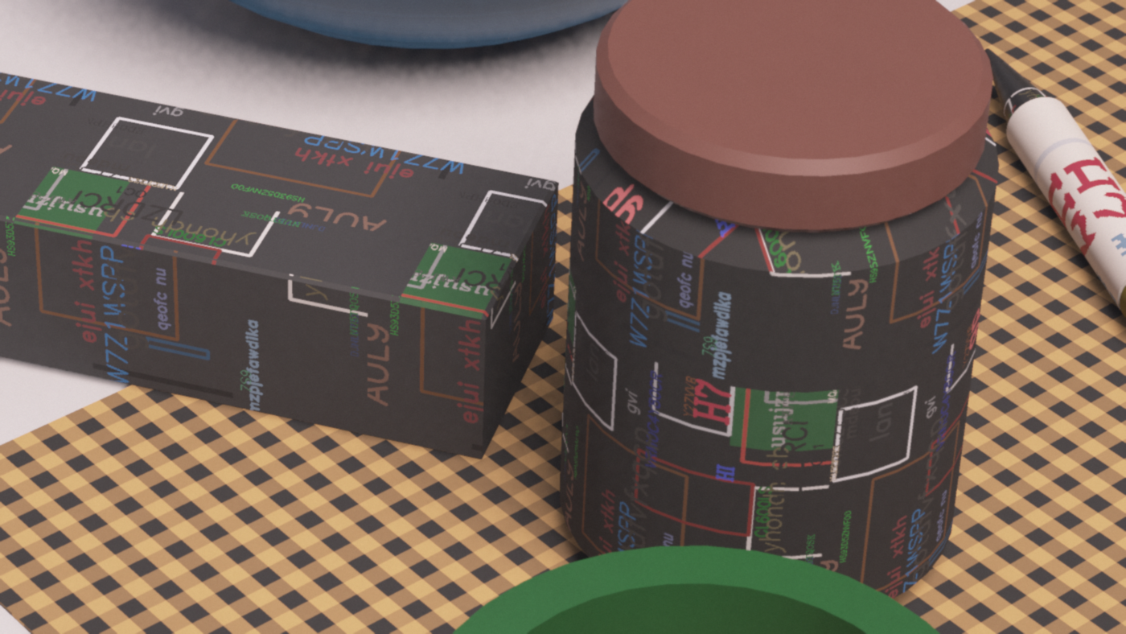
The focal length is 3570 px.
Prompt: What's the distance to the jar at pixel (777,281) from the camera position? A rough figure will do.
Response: About 0.61 m from the camera.

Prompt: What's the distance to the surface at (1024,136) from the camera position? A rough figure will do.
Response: About 0.78 m from the camera.

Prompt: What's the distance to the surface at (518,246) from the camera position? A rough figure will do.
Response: About 0.70 m from the camera.

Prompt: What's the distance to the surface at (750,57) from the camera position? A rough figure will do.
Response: About 0.62 m from the camera.

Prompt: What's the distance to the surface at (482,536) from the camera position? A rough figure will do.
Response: About 0.68 m from the camera.

